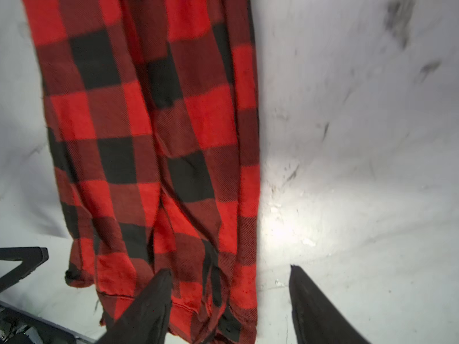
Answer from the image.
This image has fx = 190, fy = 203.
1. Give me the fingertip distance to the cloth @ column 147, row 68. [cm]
14.9 cm.
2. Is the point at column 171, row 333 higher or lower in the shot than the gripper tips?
Lower.
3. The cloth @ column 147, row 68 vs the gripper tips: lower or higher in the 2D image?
Higher.
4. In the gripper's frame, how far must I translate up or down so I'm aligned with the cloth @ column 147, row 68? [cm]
Up 8.4 cm.
